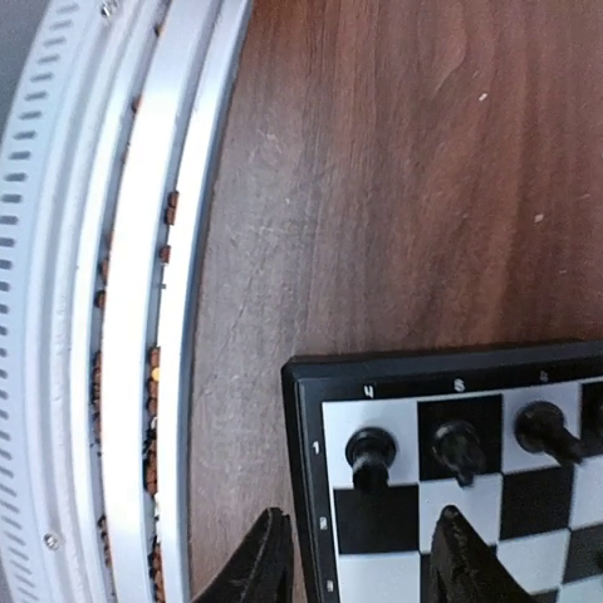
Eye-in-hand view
how much distance between gripper fingers and the small square black-and-white checkered board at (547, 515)
Report lengths in mm. No need to be exact. Digits only.
96

